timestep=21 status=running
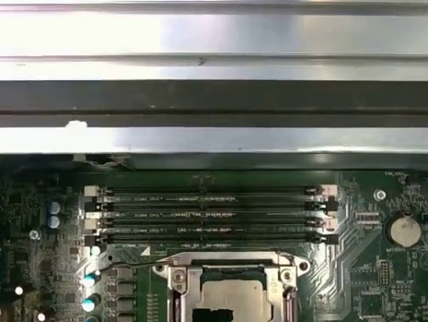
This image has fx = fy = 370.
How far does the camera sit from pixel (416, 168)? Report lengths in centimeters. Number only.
25.1

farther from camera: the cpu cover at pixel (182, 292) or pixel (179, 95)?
cpu cover at pixel (182, 292)

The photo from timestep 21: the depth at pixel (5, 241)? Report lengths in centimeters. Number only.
22.5

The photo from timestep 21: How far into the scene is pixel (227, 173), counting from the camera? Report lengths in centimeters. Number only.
24.2

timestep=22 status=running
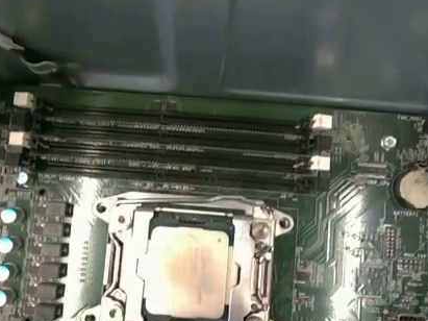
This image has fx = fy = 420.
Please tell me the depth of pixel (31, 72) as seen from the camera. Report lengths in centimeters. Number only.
20.8

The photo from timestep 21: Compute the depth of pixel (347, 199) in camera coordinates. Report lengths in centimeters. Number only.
24.7

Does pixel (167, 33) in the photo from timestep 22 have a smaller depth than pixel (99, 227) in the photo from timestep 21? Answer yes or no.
yes

